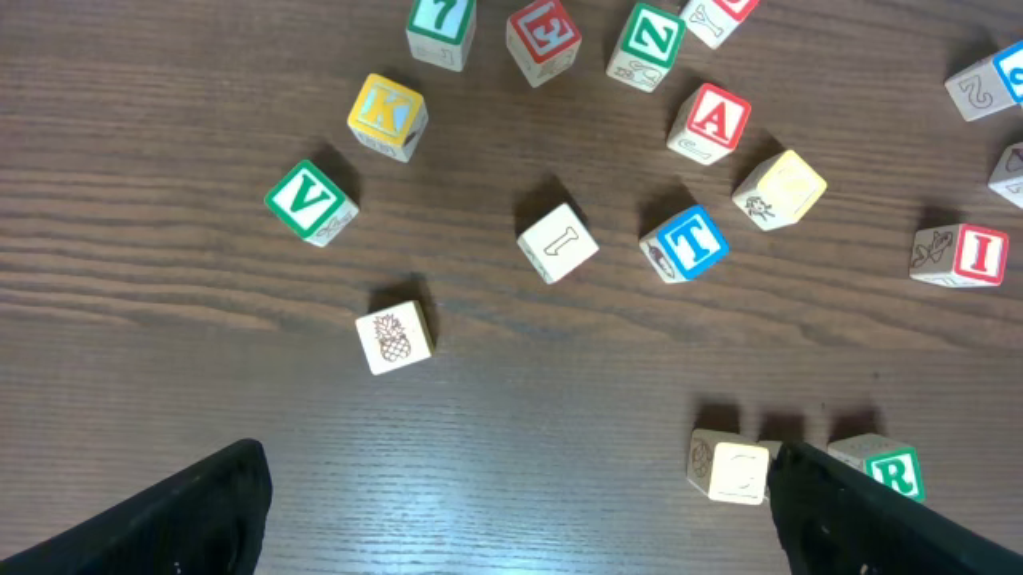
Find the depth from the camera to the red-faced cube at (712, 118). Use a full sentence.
The camera depth at the red-faced cube at (712, 118) is 10.9 in.

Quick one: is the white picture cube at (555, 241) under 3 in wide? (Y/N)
Y

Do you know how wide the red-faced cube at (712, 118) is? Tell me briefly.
The red-faced cube at (712, 118) is roughly 1.3 in across.

